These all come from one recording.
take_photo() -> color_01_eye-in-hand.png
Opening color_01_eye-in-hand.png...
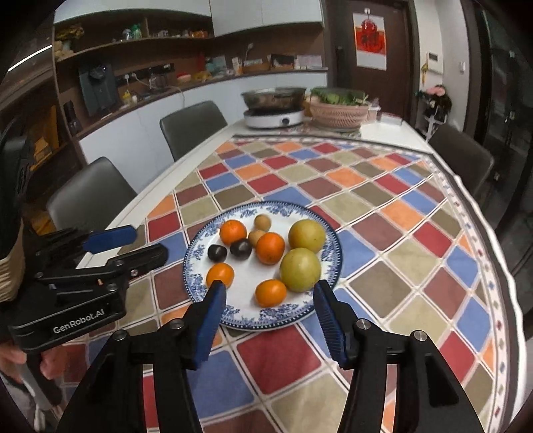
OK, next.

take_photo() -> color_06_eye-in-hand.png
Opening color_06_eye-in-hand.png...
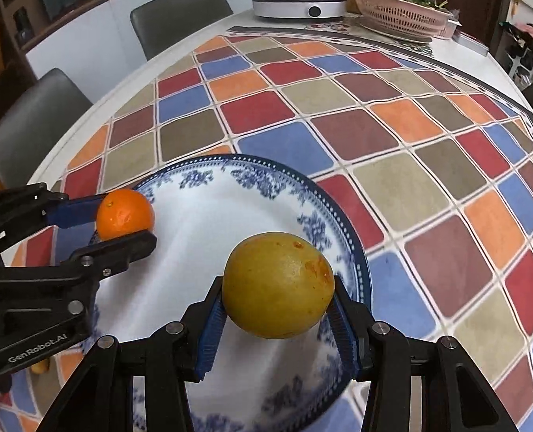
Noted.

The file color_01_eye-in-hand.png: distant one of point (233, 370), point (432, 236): Point (432, 236).
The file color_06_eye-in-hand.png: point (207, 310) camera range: 84 millimeters.
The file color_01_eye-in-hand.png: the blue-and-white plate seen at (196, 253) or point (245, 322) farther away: The blue-and-white plate seen at (196, 253).
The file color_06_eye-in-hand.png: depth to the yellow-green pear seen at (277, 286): 86 millimeters.
